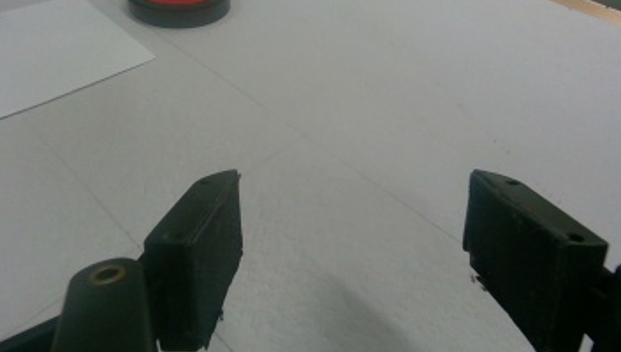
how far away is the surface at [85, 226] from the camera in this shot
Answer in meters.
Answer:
0.149
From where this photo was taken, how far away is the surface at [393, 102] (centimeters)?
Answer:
21.8
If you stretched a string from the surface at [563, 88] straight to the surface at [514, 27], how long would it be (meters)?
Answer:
0.079
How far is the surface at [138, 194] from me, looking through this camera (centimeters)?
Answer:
16.1
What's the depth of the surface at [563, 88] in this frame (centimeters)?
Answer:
24.3
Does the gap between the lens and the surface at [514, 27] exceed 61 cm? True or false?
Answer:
false
